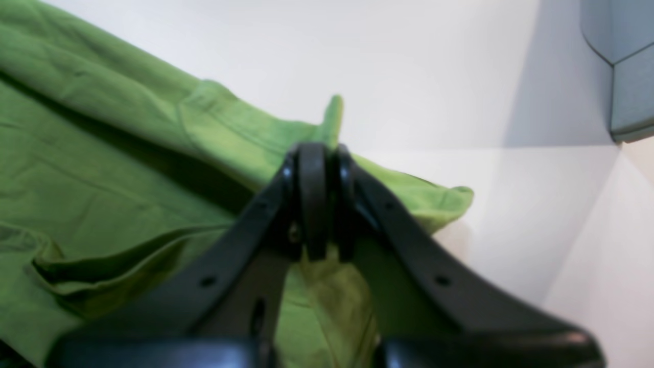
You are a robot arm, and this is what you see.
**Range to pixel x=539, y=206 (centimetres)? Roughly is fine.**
26 centimetres.

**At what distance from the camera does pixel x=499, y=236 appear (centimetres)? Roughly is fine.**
25 centimetres.

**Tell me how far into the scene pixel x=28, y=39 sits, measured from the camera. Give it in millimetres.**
171 millimetres.

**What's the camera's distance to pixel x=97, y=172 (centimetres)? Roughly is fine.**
17 centimetres.

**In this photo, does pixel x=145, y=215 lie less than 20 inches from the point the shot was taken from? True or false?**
True.

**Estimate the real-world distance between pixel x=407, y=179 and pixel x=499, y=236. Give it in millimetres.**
102 millimetres.

